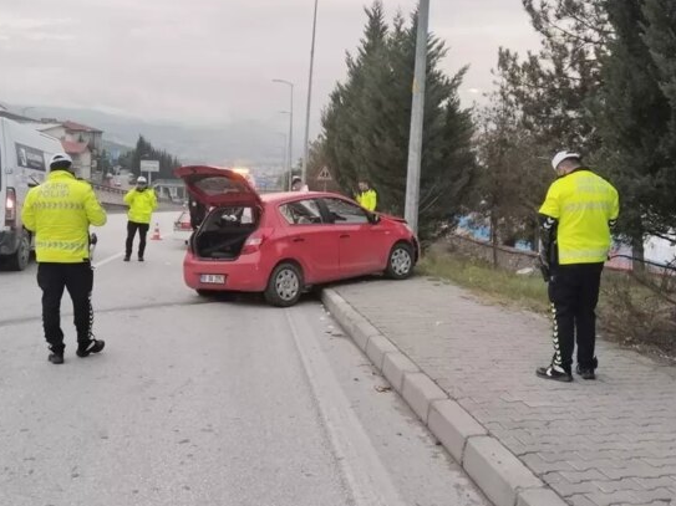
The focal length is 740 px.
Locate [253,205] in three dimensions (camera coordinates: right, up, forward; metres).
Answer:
(-1.16, 0.65, 10.16)

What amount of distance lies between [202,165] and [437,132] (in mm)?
8809

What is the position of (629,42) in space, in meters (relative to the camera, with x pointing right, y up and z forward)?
(2.84, 2.05, 7.11)

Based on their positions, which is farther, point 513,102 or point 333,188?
point 333,188

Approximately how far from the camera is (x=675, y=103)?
5.98 metres

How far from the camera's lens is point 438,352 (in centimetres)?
669

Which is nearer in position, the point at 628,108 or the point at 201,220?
the point at 628,108

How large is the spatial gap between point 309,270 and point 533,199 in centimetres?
1782

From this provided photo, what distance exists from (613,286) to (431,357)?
7.04 ft

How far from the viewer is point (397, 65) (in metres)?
18.0

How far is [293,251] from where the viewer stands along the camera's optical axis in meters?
10.0

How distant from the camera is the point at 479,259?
21679 mm

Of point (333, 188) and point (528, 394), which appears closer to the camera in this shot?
point (528, 394)

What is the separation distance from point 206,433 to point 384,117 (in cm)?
1409

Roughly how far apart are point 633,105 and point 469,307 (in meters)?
3.37

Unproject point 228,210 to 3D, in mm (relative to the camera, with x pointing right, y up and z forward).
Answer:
(-1543, 598, 10422)

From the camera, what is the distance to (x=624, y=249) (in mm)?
8096

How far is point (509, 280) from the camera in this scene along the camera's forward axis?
41.8 feet

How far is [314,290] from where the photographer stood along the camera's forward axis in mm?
11459

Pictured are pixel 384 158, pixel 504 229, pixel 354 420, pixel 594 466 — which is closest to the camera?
pixel 594 466

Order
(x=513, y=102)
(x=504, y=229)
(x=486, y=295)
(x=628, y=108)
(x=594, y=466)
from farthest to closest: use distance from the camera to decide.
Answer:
(x=504, y=229) → (x=513, y=102) → (x=486, y=295) → (x=628, y=108) → (x=594, y=466)

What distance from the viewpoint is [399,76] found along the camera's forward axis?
17.8 m

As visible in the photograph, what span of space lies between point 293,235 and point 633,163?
4.65 metres
